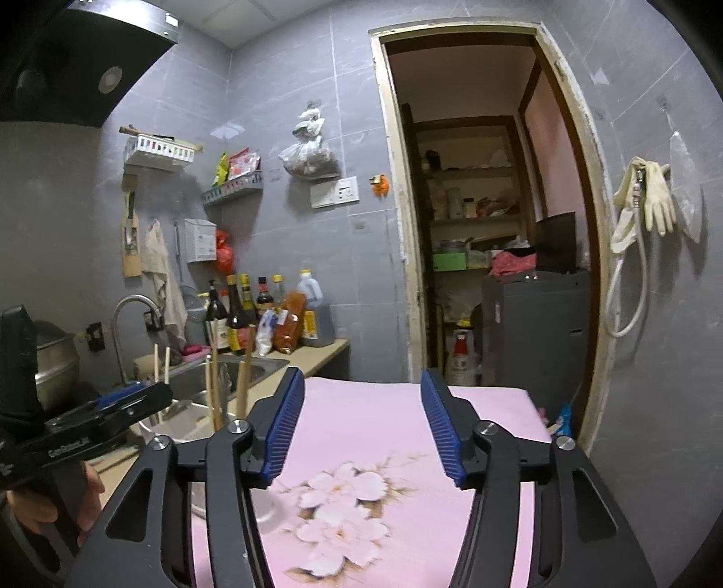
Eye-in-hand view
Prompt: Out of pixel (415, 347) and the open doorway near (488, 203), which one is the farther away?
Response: The open doorway near (488, 203).

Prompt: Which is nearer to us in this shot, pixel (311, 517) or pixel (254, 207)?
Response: Pixel (311, 517).

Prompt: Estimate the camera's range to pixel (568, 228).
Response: 101.1 centimeters.

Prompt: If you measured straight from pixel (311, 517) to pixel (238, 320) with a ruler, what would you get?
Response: 73.1 centimeters.

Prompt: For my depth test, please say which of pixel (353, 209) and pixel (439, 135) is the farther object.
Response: Pixel (439, 135).

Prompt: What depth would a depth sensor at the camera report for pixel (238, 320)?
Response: 85.3 centimeters.

